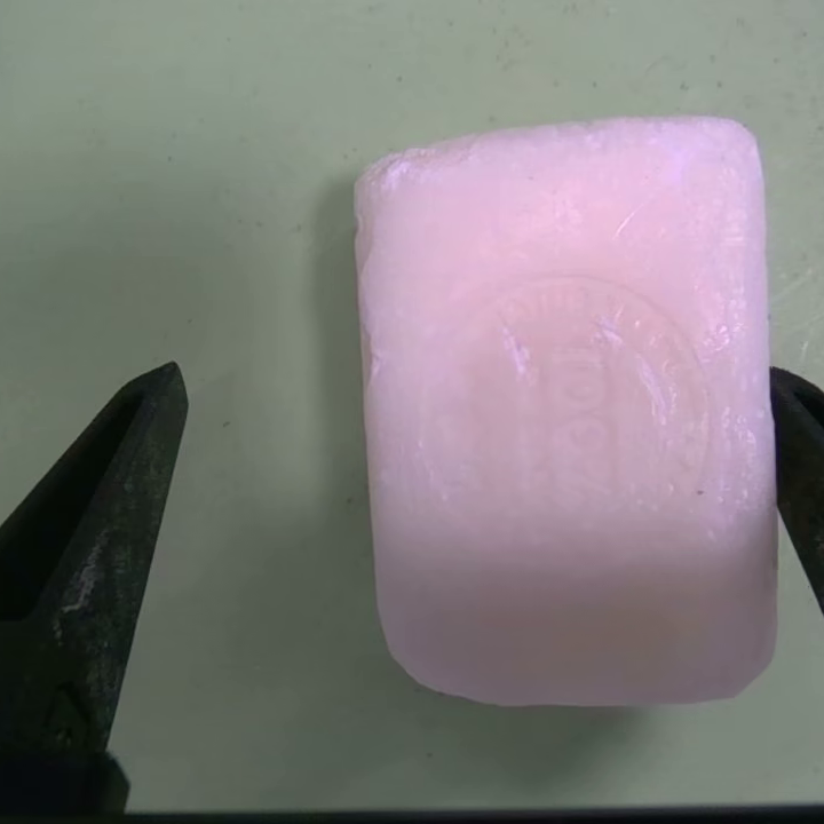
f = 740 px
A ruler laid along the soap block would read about 8.2 cm.
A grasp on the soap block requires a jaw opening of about 5.6 cm.
